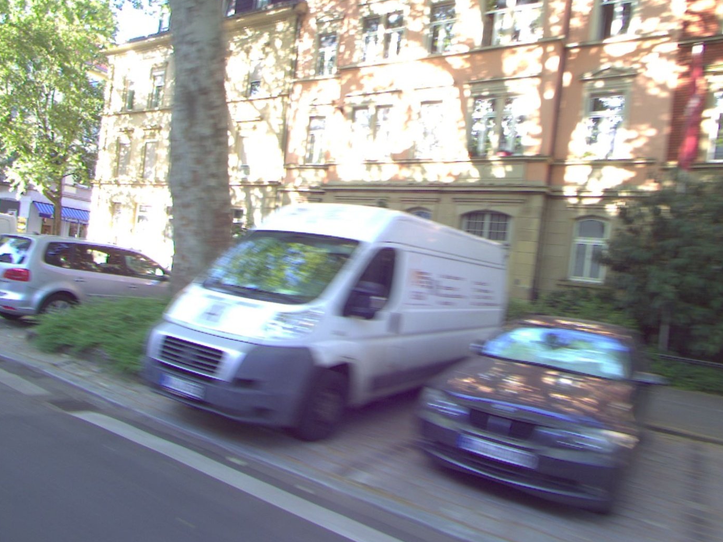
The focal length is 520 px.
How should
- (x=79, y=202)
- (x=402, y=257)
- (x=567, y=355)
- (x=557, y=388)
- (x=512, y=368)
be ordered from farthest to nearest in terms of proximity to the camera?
1. (x=79, y=202)
2. (x=402, y=257)
3. (x=567, y=355)
4. (x=512, y=368)
5. (x=557, y=388)

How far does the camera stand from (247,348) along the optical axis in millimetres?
4619

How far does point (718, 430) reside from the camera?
7.27 meters

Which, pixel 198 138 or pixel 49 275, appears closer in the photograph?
pixel 198 138

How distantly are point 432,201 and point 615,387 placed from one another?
44.0 ft

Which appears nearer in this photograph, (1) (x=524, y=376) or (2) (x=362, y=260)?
(1) (x=524, y=376)

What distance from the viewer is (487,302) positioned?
27.1 feet

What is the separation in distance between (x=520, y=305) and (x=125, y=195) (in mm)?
23800

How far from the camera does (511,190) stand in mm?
15985

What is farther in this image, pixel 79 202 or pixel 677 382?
pixel 79 202

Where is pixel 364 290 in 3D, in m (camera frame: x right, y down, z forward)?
(0.04, 0.18, 5.09)

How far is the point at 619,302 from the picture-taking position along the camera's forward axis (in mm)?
13559

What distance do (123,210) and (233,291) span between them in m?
26.4

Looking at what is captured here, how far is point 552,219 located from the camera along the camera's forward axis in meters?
16.0

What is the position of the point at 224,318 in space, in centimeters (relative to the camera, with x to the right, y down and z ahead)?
(-128, 44, 493)

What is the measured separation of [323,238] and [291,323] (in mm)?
1271

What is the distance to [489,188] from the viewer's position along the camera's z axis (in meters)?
16.4

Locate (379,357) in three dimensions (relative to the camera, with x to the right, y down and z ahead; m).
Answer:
(0.21, 0.91, 5.62)

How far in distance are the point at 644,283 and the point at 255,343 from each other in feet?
34.7

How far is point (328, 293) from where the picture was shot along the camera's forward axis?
508 centimetres

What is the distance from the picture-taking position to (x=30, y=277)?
9.08 meters

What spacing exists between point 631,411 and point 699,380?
7.90 m

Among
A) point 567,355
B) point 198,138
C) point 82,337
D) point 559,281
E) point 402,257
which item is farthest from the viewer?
point 559,281
